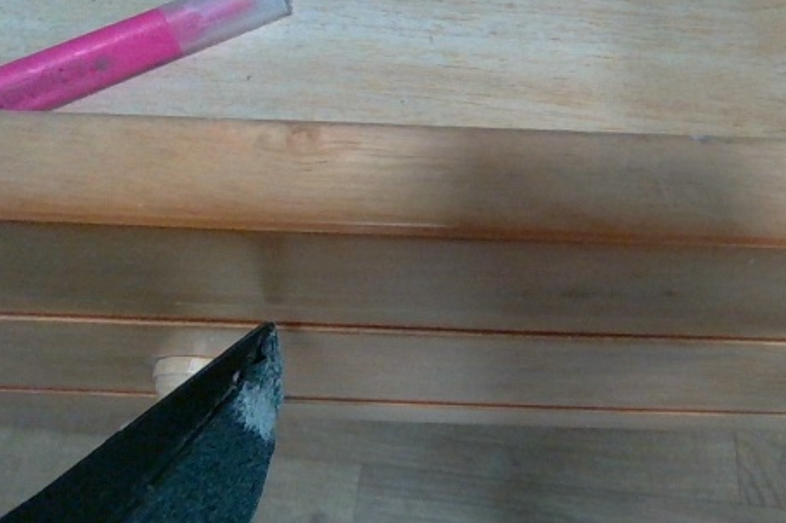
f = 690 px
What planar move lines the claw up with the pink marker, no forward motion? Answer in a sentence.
The gripper is lined up with the pink marker once it moves 4.9 inches left and 0.0 inches up.
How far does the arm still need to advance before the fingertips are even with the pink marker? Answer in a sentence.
Counting only the direction the gripper points, the pink marker is ahead of the jaw tips by 4.6 inches.
